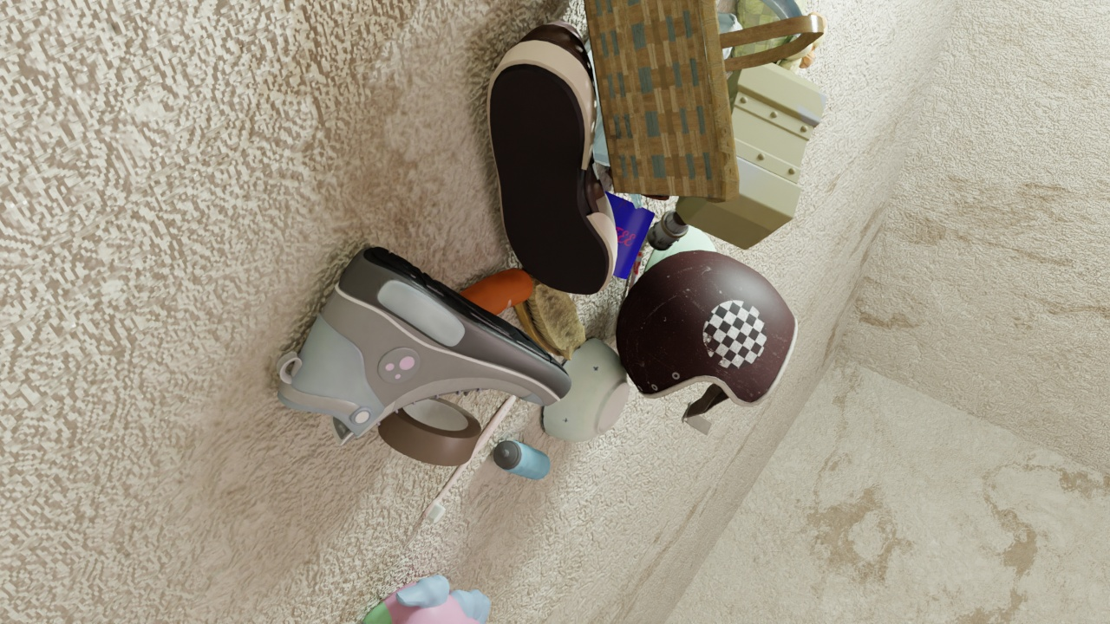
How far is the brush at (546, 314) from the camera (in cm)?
93.3
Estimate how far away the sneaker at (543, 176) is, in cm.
76.6
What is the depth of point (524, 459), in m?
1.024
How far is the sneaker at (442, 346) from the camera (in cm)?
69.1
